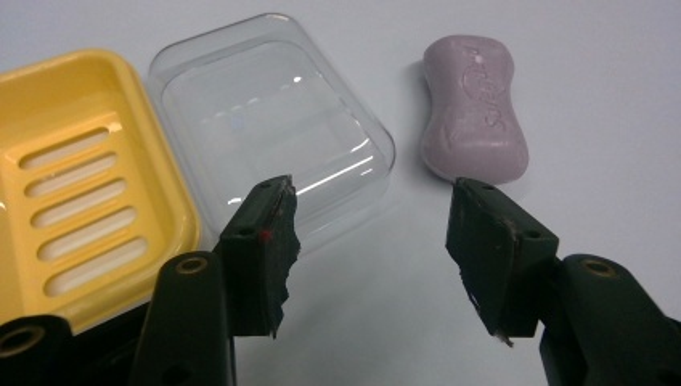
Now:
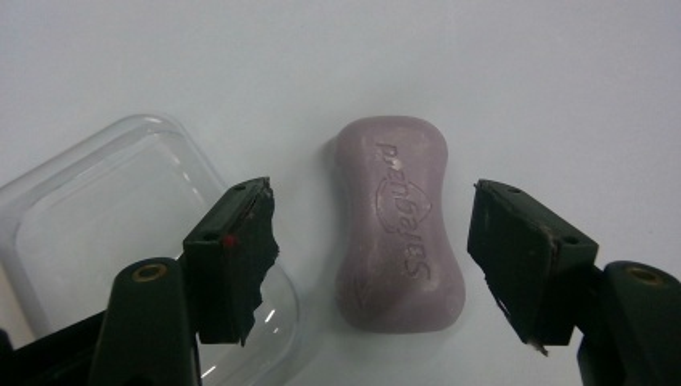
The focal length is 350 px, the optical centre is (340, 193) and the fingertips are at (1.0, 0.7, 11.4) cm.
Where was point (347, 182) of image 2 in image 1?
[436, 73]
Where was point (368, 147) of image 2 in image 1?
[456, 47]
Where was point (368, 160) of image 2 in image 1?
[456, 55]
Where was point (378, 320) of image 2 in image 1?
[461, 159]
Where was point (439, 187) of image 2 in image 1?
[509, 83]
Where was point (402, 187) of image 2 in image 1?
[483, 73]
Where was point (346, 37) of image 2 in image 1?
out of view
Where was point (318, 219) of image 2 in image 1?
[403, 112]
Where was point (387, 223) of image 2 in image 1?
[471, 93]
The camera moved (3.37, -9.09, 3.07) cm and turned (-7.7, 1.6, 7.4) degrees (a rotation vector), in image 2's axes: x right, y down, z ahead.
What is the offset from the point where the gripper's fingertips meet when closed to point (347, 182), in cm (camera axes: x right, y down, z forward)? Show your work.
Match in image 1: (436, 73)
Lens distortion: small
Without the rotation = (436, 73) rotated by (7.7, -1.6, -7.4) degrees = (411, 7)
Shift in y = 7 − 182 = -175 px
Pixels from centre = 7 − 193 = -186 px
Depth = (focal length × move down − pixels from centre × move ahead) ÷ shift = (350 × (-9.09) − (-186) × 3.07) ÷ (-175) = (-3181.5 − (-571.02)) ÷ (-175) = -2610.48 ÷ (-175) = 14.9 cm
Right of the camera = (x − centre x) × depth ÷ focal length = (347 − 340) × 14.9 ÷ 350 = 0.3 cm
Down from the camera = (y − centre y) × depth ÷ focal length = (182 − 193) × 14.9 ÷ 350 = -0.5 cm
From the fingertips = (right, down, depth) − fingertips = (0.3, -0.5, 14.9) − (1.0, 0.7, 11.4) = (-0.7, -1.2, 3.5) cm
Would closing now pinch that exact spot? no
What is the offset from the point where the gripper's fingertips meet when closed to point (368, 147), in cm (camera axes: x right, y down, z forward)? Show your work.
Match in image 1: (456, 47)
Lens distortion: small
Without the rotation = (456, 47) rotated by (7.7, -1.6, -7.4) degrees = (429, -25)
Shift in y = -25 − 147 = -172 px
Pixels from centre = -25 − 193 = -218 px
Depth = (focal length × move down − pixels from centre × move ahead) ÷ shift = (350 × (-9.09) − (-218) × 3.07) ÷ (-172) = (-3181.5 − (-669.26)) ÷ (-172) = -2512.24 ÷ (-172) = 14.6 cm
Right of the camera = (x − centre x) × depth ÷ focal length = (368 − 340) × 14.6 ÷ 350 = 1.2 cm
Down from the camera = (y − centre y) × depth ÷ focal length = (147 − 193) × 14.6 ÷ 350 = -1.9 cm
From the fingertips = (right, down, depth) − fingertips = (1.2, -1.9, 14.6) − (1.0, 0.7, 11.4) = (0.2, -2.6, 3.2) cm
Would closing now pinch that exact spot? no
